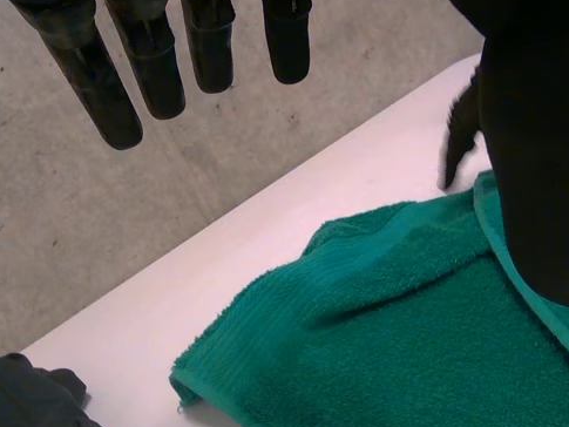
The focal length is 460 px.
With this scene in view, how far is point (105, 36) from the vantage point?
650 mm

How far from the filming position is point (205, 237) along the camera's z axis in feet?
2.25

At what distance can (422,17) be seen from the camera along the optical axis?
929 millimetres

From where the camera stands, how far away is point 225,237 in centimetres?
63.9

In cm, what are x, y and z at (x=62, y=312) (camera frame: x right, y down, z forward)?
(-31.3, 14.0, 64.9)

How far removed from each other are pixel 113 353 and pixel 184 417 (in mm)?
185

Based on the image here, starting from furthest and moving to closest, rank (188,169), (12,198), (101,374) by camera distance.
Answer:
1. (188,169)
2. (12,198)
3. (101,374)

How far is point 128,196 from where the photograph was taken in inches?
26.82

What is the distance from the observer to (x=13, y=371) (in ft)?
1.13

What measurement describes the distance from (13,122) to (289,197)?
37.3 centimetres

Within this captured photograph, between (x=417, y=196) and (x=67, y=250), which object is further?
(x=67, y=250)

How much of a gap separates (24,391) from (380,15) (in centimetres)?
83.0

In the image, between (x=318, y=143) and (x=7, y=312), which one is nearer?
(x=7, y=312)

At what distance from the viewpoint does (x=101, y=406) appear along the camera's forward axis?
38.3cm

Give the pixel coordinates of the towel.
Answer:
(426, 353)

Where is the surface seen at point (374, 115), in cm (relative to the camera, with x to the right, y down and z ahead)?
(17.3, -18.7, 88.8)

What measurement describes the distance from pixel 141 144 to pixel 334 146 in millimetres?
328

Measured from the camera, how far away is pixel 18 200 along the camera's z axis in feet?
2.01
